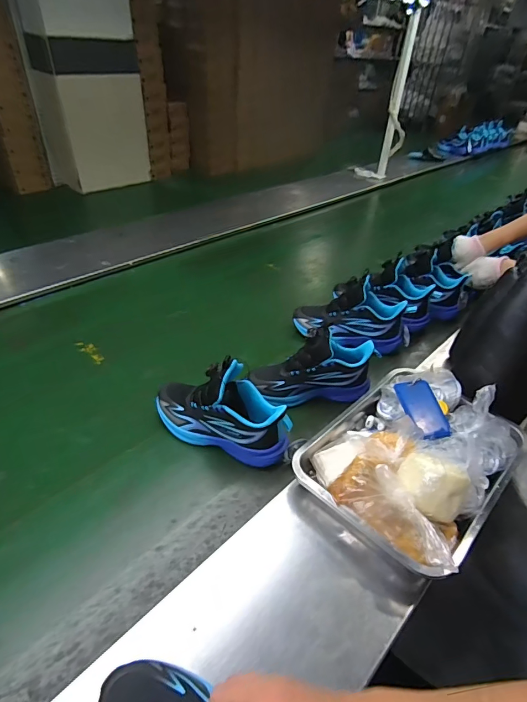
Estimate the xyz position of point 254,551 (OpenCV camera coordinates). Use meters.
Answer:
(-0.013, 0.276, 0.530)

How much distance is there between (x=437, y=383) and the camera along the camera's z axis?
695 millimetres

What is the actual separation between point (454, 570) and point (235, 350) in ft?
2.00

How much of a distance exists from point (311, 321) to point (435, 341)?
320 mm

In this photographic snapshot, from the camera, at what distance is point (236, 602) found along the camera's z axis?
47.1 cm

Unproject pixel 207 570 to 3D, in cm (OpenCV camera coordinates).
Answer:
(-7.5, 29.2, 51.3)

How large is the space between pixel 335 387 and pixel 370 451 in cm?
19.2

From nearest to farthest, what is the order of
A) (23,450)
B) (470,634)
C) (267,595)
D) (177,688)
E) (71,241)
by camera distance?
(177,688)
(267,595)
(23,450)
(470,634)
(71,241)

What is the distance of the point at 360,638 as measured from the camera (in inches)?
17.64

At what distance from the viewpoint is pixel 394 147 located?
1.99m

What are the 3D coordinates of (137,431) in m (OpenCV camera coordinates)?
(-0.221, 0.146, 0.717)

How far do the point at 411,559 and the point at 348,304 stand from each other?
21.95 inches

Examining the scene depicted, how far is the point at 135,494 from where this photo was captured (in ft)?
2.03

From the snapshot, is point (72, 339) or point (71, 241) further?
point (71, 241)

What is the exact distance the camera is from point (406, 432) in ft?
1.98

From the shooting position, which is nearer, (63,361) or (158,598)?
(158,598)

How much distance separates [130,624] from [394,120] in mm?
2060

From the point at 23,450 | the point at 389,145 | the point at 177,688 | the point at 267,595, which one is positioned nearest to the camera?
the point at 177,688

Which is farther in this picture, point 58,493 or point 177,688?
point 58,493

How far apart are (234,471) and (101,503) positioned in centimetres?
20.7

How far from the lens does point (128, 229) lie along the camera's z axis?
56.32 inches

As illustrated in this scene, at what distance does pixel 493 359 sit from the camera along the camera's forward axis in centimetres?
73.7

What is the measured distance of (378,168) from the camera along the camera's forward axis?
2.04 m
